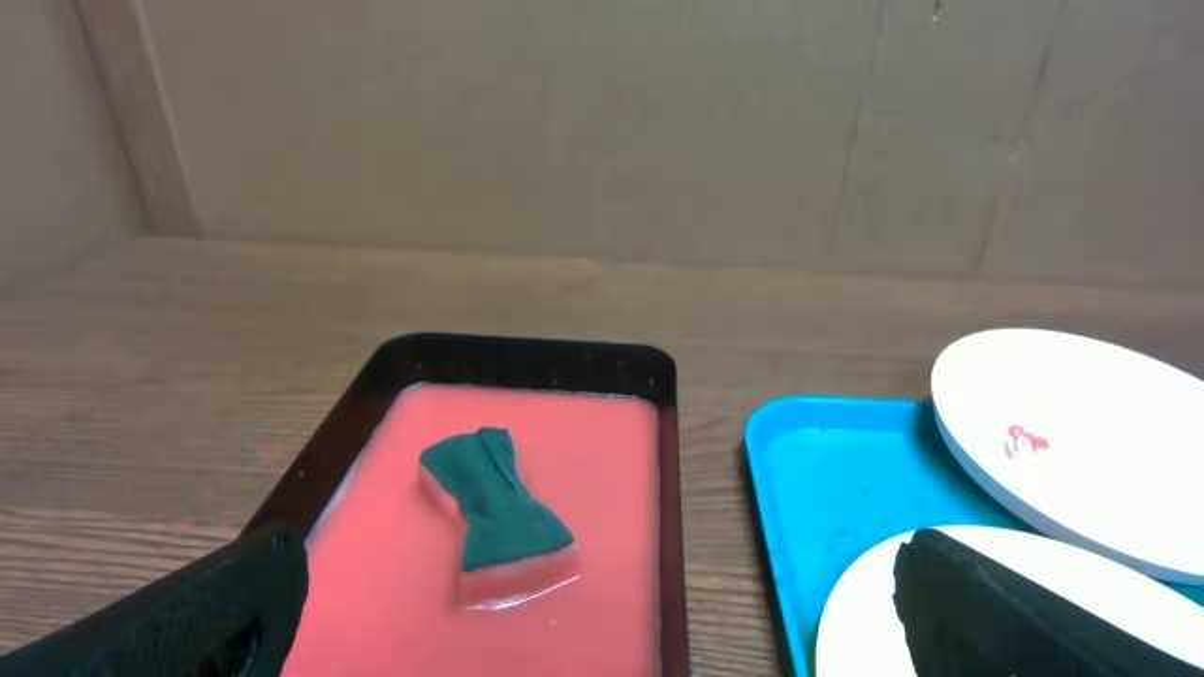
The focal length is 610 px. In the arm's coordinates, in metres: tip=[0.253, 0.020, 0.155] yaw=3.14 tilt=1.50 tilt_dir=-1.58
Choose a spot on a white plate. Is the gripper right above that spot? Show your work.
White plate: at (1082, 442)
Going straight down, the gripper lands: below the picture
Gap right in the picture ≈ 0.290 m
Gap up in the picture ≈ 0.213 m
Picture right, in the arm's axes = (cos(yaw), sin(yaw)) = (cos(3.14), sin(3.14)) = (-1.000, 0.002)
Picture up, in the arm's axes = (-sin(yaw), cos(yaw)) = (-0.002, -1.000)
Move = gap right · picture right + gap up · picture up = 0.290 · (-1.000, 0.002) + 0.213 · (-0.002, -1.000) = (-0.290, -0.212) m
Target = tip + move = (0.253, 0.020) + (-0.290, -0.212) = (-0.037, -0.192) m
Distance to move = √((-0.290)² + (-0.212)²) = 0.359 m
Lined up (within 0.02 m)? 0.359 ≥ 0.02, so no
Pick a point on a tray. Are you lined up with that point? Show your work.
Tray: at (826, 491)
Going straight down, the gripper lands: below the picture
Gap right in the picture ≈ 0.129 m
Gap up in the picture ≈ 0.183 m
Picture right, in the arm's axes = (cos(yaw), sin(yaw)) = (cos(3.14), sin(3.14)) = (-1.000, 0.002)
Picture up, in the arm's axes = (-sin(yaw), cos(yaw)) = (-0.002, -1.000)
Move = gap right · picture right + gap up · picture up = 0.129 · (-1.000, 0.002) + 0.183 · (-0.002, -1.000) = (-0.129, -0.183) m
Target = tip + move = (0.253, 0.020) + (-0.129, -0.183) = (0.124, -0.163) m
Distance to move = √((-0.129)² + (-0.183)²) = 0.224 m
Lined up (within 0.02 m)? 0.224 ≥ 0.02, so no
